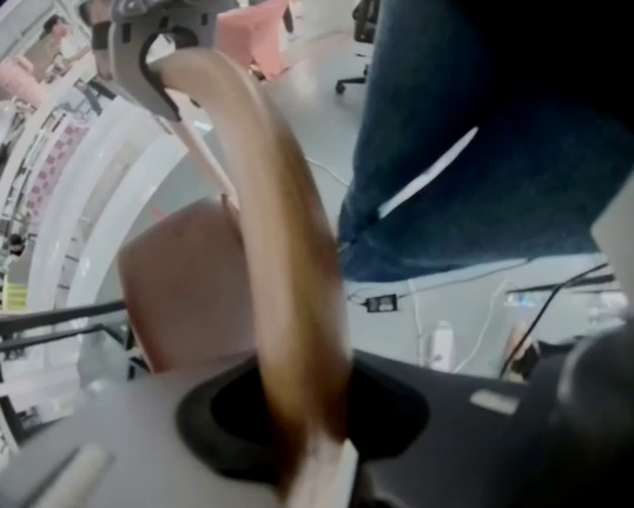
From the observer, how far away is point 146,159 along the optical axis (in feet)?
2.97

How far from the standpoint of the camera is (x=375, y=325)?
2.250 feet

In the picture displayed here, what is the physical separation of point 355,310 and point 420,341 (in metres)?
0.34

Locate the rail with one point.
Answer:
[272,230]

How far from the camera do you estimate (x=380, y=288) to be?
0.71 m

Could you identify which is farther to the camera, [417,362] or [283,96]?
[283,96]

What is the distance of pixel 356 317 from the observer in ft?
2.26

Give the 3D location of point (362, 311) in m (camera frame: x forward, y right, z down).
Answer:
(0.695, 0.187, 0.233)

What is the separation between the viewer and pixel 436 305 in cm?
71.5

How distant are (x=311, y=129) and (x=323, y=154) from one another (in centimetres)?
19.6

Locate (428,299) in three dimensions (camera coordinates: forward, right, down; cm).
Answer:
(71.8, 49.8, 19.9)

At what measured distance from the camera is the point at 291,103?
2.950ft

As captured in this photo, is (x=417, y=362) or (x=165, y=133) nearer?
(x=417, y=362)

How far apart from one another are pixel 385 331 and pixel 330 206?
0.59 m

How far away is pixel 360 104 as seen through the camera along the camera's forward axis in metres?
0.92

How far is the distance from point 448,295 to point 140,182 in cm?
199.3

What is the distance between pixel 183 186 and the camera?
0.75 meters
